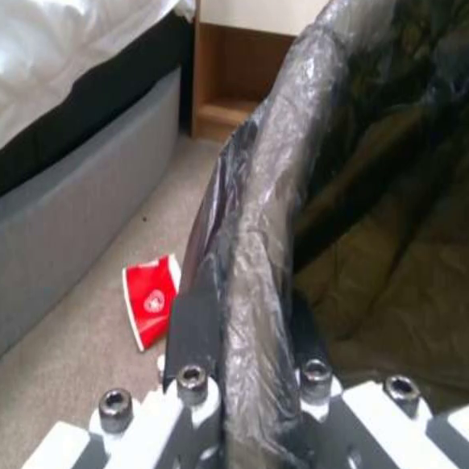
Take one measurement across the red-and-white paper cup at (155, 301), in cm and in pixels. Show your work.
True span ~ 13.3 cm
Opposite edges: (148, 261), (162, 335)
Span in pixels = sqrt((162 - 148)**2 + (335 - 261)**2) = 75 px
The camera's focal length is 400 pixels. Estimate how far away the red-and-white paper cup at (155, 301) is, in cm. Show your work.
Distance = focal length * true span / span in pixels = 400 * 13.3 / 75 = 70.9 cm
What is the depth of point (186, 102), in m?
1.314
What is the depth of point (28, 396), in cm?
55.4
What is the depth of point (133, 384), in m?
0.580
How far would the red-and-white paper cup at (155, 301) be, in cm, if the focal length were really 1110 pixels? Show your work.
Distance = focal length * true span / span in pixels = 1110 * 13.3 / 75 = 196.8 cm
